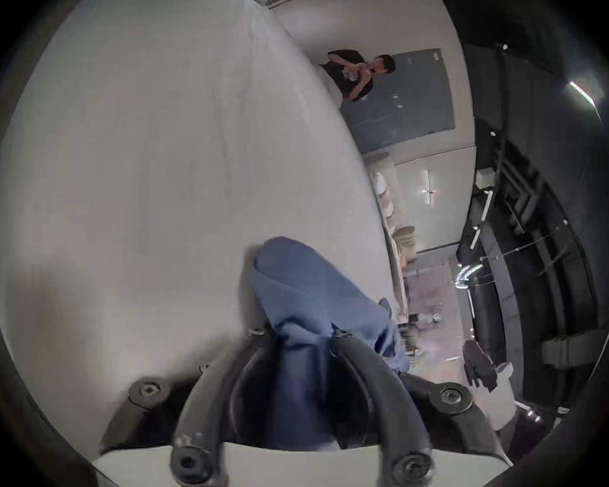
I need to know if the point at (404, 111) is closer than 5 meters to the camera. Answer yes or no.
yes
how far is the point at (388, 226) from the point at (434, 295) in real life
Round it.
4.7 meters
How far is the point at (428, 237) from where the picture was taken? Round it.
4.6 meters
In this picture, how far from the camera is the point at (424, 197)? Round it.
3.5 meters
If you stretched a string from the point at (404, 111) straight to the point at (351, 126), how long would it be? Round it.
0.9 meters
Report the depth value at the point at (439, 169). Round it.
2.8 meters
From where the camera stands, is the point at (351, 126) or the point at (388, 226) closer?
the point at (351, 126)
